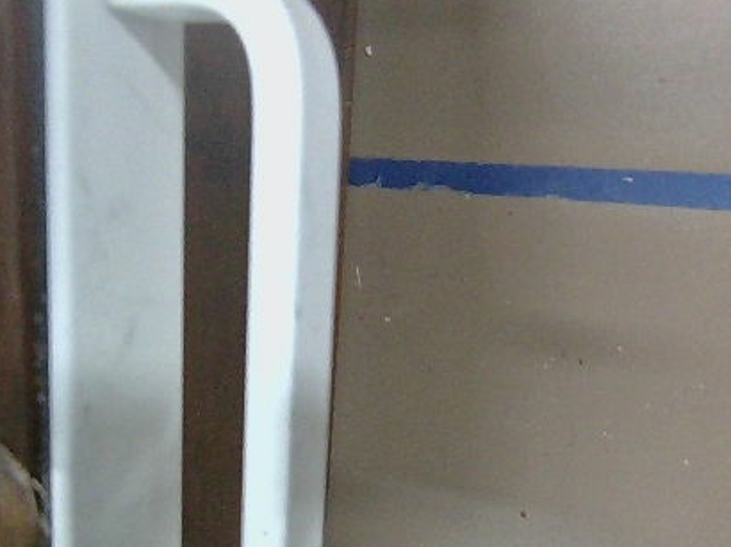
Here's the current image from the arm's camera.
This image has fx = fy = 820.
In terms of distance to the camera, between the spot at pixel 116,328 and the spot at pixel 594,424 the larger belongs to the spot at pixel 594,424.
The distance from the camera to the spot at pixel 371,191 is 27.8 cm.
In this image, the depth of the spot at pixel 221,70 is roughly 16.6 cm.
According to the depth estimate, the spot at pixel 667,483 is 24.3 cm from the camera.
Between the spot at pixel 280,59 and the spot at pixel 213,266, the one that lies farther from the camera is the spot at pixel 213,266.
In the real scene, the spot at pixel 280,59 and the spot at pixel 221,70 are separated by 4.5 cm, point to point.
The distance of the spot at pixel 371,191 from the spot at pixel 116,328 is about 13.7 cm.
